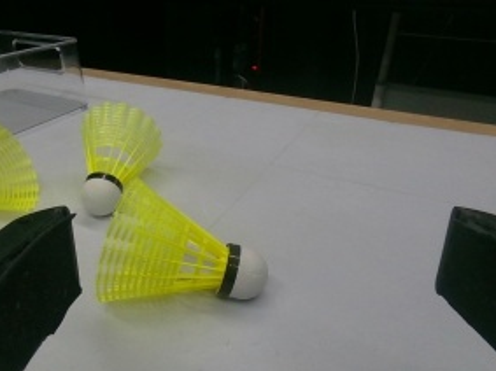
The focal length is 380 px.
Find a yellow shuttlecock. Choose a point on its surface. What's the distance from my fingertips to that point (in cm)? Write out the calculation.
Where the fingertips would meet: at (255, 232), depth ~ 11.2 cm
Yellow shuttlecock: at (121, 135), depth ~ 27.6 cm
Forward = object depth - fingertip depth = 27.6 - 11.2 = 16.4 cm
Right of the fingertips ~ -8.4 cm
Down from the fingertips ~ -6.1 cm
Total distance = sqrt(forward**2 + right**2 + down**2) = sqrt(16.4**2 + (-8.4)**2 + (-6.1)**2) = 19.4 cm
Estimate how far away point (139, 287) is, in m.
0.183
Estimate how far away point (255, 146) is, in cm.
36.1
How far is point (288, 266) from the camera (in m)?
0.224
